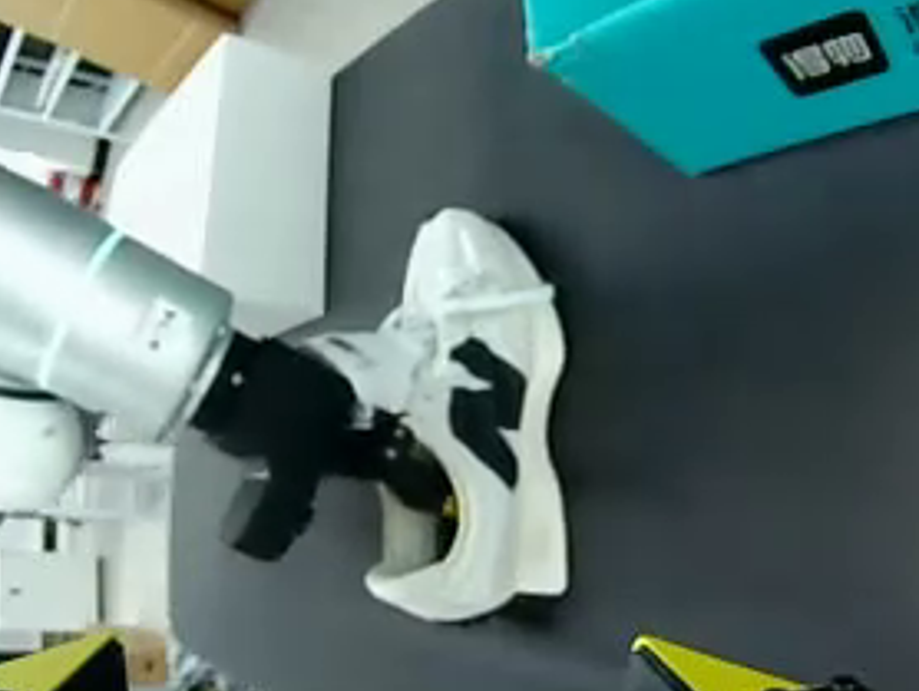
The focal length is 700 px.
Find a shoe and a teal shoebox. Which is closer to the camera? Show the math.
Shoe: pixel (461, 365), depth ≈ 42.8 cm
Teal shoebox: pixel (742, 34), depth ≈ 25.1 cm
Compare the depths: 25.1 < 42.8
Closer to the camera: teal shoebox
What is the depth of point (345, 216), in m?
0.697
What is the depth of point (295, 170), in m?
0.702
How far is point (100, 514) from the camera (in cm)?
340.8
